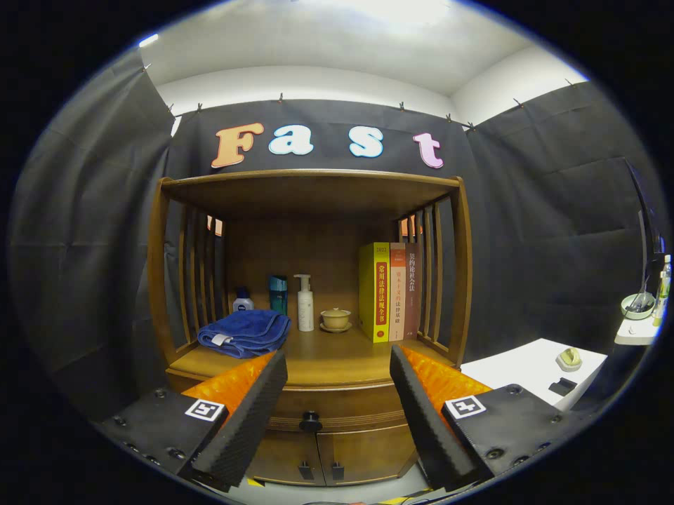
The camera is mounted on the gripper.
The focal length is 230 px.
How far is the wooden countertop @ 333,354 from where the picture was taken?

458 mm

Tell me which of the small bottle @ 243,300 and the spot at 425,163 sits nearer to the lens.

the small bottle @ 243,300

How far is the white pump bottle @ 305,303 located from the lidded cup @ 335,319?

107 mm

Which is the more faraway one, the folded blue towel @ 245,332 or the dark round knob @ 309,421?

the folded blue towel

